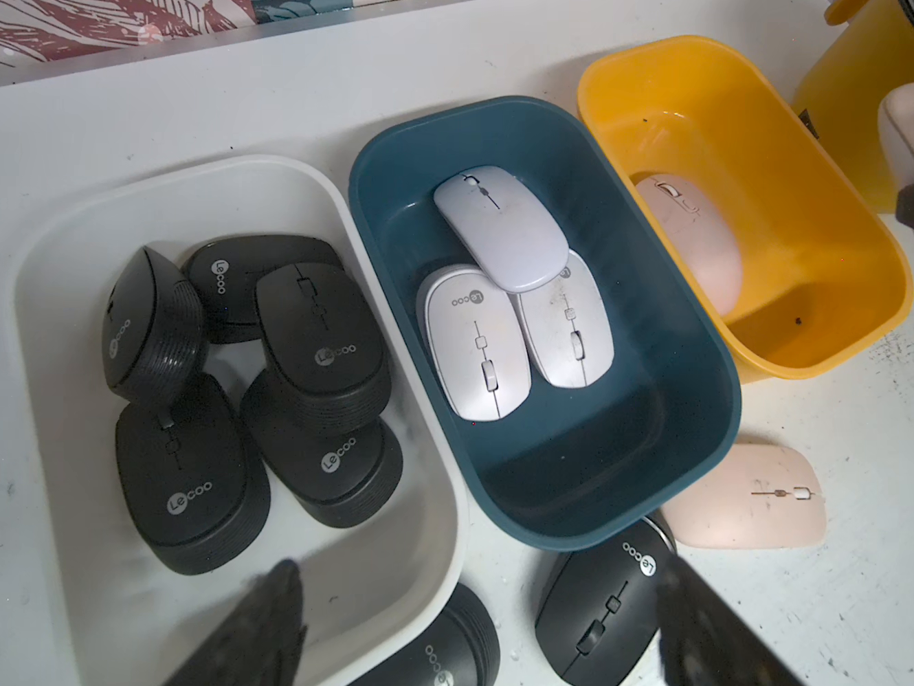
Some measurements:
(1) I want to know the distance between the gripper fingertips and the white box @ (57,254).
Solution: 0.269 metres.
